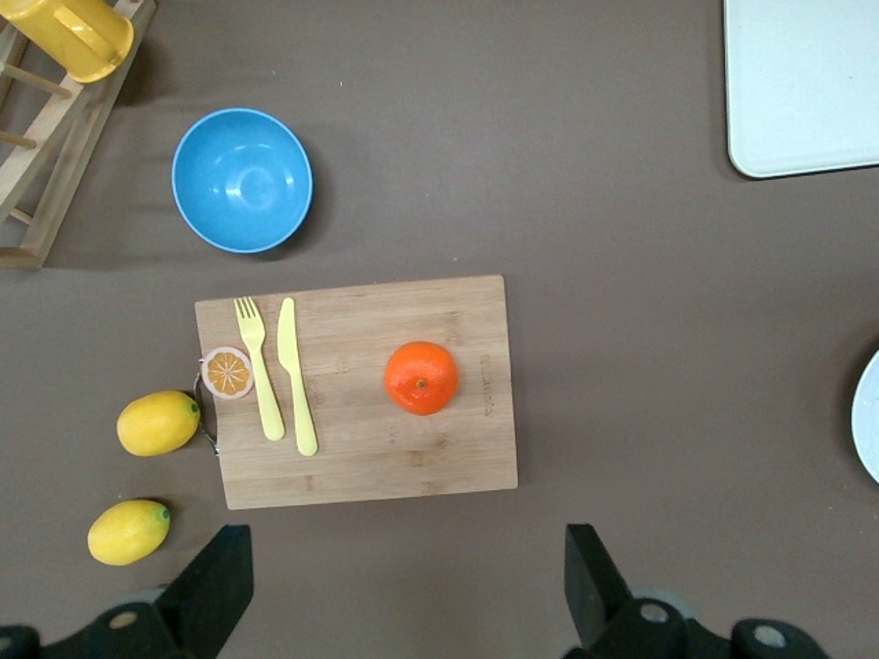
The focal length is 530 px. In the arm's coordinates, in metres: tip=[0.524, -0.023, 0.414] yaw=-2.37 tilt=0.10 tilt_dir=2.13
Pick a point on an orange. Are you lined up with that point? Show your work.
Orange: pixel (422, 370)
Where the gripper would land: (441, 324)
Gap right in the picture: about -0.019 m
Gap up in the picture: about -0.036 m
Picture right, in the arm's axes = (cos(yaw), sin(yaw)) = (cos(-2.37), sin(-2.37)) = (-0.717, -0.697)
Picture up, in the arm's axes = (-sin(yaw), cos(yaw)) = (0.697, -0.717)
Move = gap right * picture right + gap up * picture up = -0.019 * (-0.717, -0.697) + (-0.036) * (0.697, -0.717) = (-0.011, 0.039) m
Goal = tip + move = (0.524, -0.023) + (-0.011, 0.039) = (0.513, 0.016) m
Length of the move = sqrt((-0.011)^2 + 0.039^2) = 0.041 m
Lined up (within 0.02 m)? 0.041 >= 0.02, so no
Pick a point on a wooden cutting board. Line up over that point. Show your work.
Wooden cutting board: pixel (382, 452)
Where the gripper would land: (441, 324)
Gap right in the picture: about -0.069 m
Gap up in the picture: about -0.142 m
Picture right, in the arm's axes = (cos(yaw), sin(yaw)) = (cos(-2.37), sin(-2.37)) = (-0.717, -0.697)
Picture up, in the arm's axes = (-sin(yaw), cos(yaw)) = (0.697, -0.717)
Move = gap right * picture right + gap up * picture up = -0.069 * (-0.717, -0.697) + (-0.142) * (0.697, -0.717) = (-0.050, 0.150) m
Goal = tip + move = (0.524, -0.023) + (-0.050, 0.150) = (0.474, 0.127) m
Length of the move = sqrt((-0.050)^2 + 0.150^2) = 0.158 m
Lined up before the move (within 0.02 m)? 0.158 >= 0.02, so no
